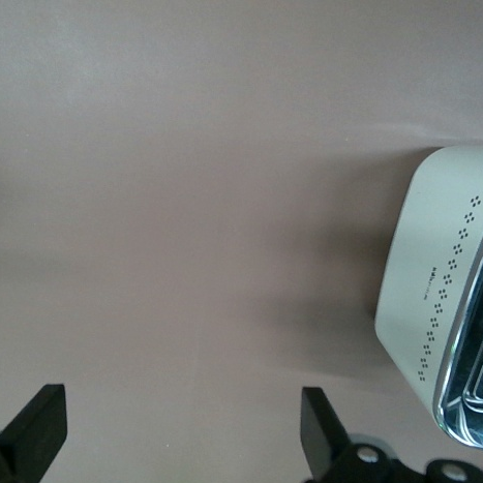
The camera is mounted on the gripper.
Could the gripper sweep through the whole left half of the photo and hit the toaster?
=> No
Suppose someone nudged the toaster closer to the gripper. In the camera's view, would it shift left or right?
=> Left
